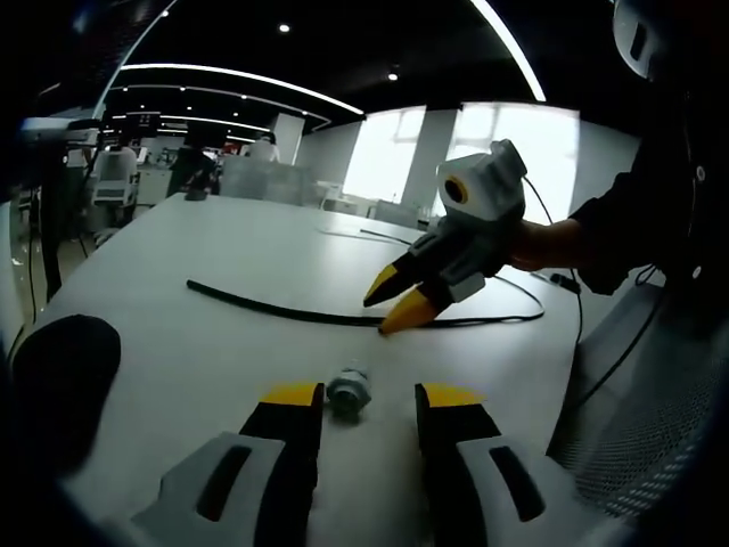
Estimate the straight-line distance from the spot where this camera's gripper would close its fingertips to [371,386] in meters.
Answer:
0.03

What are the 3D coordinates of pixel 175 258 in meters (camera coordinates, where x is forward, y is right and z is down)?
(0.228, -0.239, -0.023)

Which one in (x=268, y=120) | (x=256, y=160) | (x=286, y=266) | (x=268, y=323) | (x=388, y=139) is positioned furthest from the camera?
(x=268, y=120)

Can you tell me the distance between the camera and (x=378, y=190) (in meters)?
3.98

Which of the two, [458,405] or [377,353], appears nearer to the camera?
[458,405]

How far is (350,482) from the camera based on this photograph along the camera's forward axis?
78mm

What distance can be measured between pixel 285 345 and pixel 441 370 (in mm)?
123

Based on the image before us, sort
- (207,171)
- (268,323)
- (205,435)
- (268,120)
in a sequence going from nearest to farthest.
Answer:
(205,435) < (268,323) < (207,171) < (268,120)

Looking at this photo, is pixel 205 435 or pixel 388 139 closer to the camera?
pixel 205 435

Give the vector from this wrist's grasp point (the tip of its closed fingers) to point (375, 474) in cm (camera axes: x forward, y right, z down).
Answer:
(-3.1, -0.1, 3.4)

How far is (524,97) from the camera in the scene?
183.4 cm

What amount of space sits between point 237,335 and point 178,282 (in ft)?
0.35

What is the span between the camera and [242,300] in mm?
192

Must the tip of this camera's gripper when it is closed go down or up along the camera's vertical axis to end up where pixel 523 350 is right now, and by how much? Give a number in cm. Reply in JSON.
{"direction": "down", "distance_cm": 3.4}

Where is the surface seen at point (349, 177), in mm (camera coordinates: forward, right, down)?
(4608, -408, -2020)

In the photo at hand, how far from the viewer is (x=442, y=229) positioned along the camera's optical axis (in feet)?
0.79

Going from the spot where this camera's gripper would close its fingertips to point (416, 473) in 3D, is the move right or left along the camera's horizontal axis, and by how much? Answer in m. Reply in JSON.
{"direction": "right", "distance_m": 0.020}

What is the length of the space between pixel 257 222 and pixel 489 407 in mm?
570

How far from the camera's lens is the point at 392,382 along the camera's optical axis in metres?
0.15

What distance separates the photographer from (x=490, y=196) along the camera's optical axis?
0.557 ft

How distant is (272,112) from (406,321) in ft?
22.92

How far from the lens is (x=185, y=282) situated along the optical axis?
0.19m

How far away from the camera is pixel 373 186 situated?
4.10m

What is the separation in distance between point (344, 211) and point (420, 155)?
4.825 feet

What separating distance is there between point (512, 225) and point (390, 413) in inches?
7.27

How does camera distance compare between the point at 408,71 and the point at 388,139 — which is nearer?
the point at 408,71

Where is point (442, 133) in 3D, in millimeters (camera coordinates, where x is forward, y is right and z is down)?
(2903, 1048, -2038)
